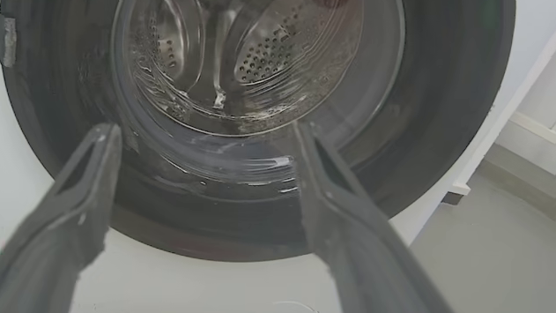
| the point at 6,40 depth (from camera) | 34.4 centimeters |
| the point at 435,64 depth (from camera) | 45.9 centimeters |
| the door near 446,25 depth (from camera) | 43.3 centimeters |
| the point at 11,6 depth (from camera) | 33.6 centimeters |
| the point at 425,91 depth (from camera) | 47.5 centimeters |
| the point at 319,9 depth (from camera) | 47.0 centimeters |
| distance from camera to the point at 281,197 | 53.1 centimeters |
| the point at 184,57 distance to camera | 48.1 centimeters |
